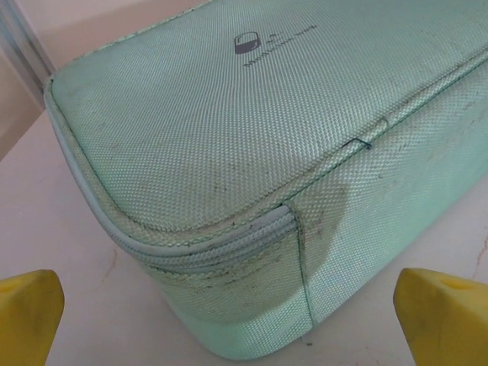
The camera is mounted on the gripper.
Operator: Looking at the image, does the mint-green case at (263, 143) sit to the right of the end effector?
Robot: yes
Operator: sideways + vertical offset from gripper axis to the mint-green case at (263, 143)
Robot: To line the gripper up with the mint-green case at (263, 143) in its own frame, it should move 1.4cm to the right and 2.5cm up.
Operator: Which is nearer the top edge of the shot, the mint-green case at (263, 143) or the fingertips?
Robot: The mint-green case at (263, 143) is closer to the top edge than the fingertips.
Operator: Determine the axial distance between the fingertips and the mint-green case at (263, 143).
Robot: The fingertips would draw level with the mint-green case at (263, 143) after a forward move of 4.7cm.
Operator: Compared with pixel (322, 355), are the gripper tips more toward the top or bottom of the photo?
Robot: The gripper tips are closer to the top edge than pixel (322, 355).
